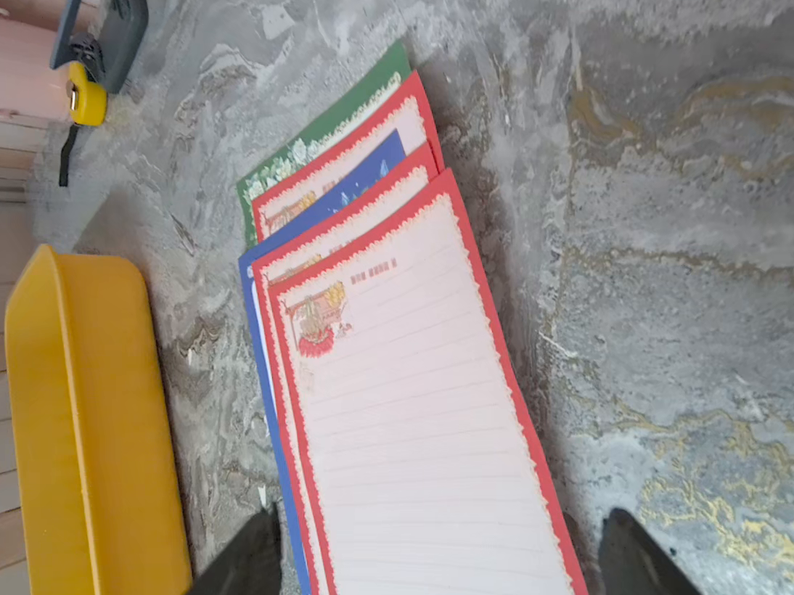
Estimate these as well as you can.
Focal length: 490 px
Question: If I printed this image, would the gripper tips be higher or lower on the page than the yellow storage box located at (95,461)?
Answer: lower

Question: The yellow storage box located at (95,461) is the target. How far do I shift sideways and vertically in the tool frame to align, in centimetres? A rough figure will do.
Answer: left 26 cm, down 20 cm

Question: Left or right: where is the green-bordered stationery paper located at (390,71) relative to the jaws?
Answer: left

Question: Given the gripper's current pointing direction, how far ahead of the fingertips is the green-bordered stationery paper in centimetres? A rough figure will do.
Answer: 19 cm

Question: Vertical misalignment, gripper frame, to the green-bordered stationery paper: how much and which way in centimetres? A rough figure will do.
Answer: up 6 cm

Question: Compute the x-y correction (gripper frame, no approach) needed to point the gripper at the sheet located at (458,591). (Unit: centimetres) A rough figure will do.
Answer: right 1 cm, down 14 cm

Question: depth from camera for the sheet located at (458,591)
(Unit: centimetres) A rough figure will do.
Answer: 22 cm

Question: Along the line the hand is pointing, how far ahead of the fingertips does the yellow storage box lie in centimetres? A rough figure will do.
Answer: 20 cm

